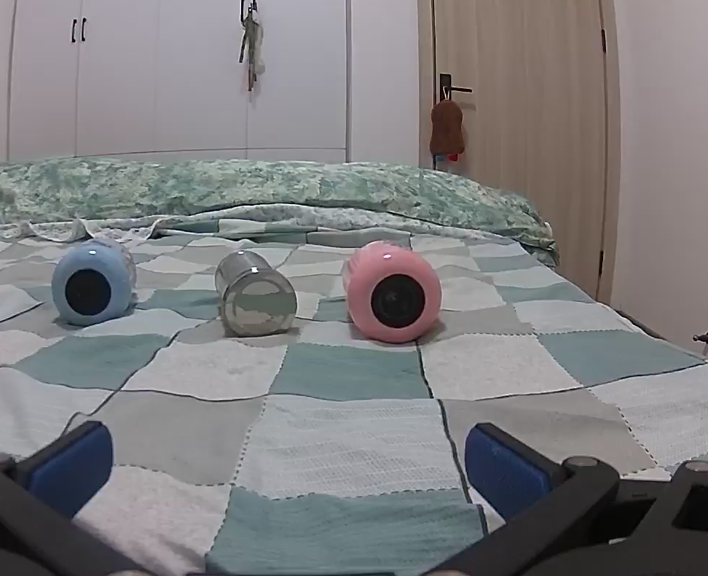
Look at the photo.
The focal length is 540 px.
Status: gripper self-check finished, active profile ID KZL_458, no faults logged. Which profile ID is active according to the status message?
KZL_458
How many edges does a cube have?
A cube has twelve edges.
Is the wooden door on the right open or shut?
The wooden door is shut.
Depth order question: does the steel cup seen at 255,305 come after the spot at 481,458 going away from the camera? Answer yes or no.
Yes.
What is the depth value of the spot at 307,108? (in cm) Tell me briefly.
The estimated depth of the spot at 307,108 from the camera is 212 cm.
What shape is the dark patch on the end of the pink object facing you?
The dark patch is round.
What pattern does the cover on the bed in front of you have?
It has a patchwork pattern of green, grey and white checks.
